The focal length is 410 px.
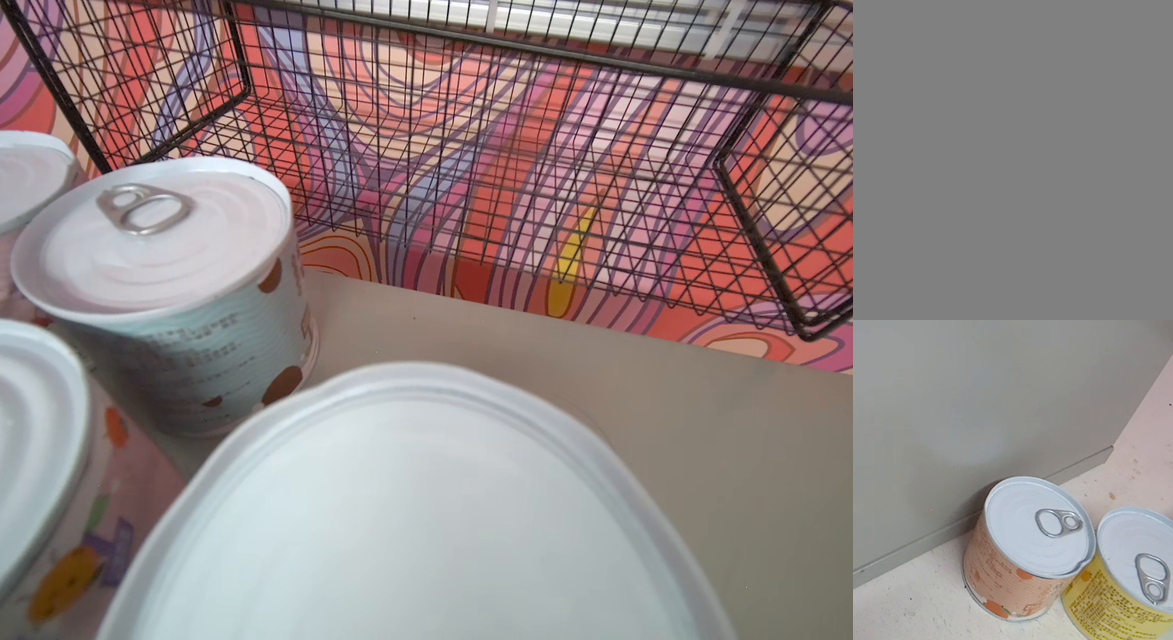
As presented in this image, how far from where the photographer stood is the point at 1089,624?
0.302m

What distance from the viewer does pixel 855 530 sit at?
0.744 ft

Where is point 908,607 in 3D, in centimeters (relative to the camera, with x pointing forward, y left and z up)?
(27.5, 7.3, -8.3)

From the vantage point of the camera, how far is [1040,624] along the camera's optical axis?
0.304 meters

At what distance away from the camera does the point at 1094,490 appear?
41.6 cm

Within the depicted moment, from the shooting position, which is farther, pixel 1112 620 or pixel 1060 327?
pixel 1112 620

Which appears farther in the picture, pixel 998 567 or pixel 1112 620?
pixel 1112 620

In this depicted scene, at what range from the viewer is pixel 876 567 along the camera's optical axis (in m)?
0.270

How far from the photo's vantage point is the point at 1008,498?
286 mm

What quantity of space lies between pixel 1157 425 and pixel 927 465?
0.354 m

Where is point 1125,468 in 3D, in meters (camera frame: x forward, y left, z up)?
(0.450, -0.105, 0.009)

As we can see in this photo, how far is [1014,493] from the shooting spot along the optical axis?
291mm

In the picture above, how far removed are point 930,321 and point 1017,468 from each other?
0.170 m

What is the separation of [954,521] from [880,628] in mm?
92

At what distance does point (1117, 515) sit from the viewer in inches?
12.25

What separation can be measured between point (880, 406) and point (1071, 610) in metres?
0.207

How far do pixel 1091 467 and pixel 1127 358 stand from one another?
132 mm

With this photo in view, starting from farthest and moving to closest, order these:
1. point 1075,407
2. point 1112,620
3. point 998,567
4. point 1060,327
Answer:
point 1075,407 → point 1112,620 → point 998,567 → point 1060,327

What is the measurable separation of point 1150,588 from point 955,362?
0.592 feet

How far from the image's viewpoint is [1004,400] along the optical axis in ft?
0.791

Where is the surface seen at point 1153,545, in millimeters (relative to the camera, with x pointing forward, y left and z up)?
(304, -89, -42)

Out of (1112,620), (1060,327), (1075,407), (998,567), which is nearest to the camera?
(1060,327)

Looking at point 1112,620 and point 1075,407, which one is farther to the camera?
point 1075,407
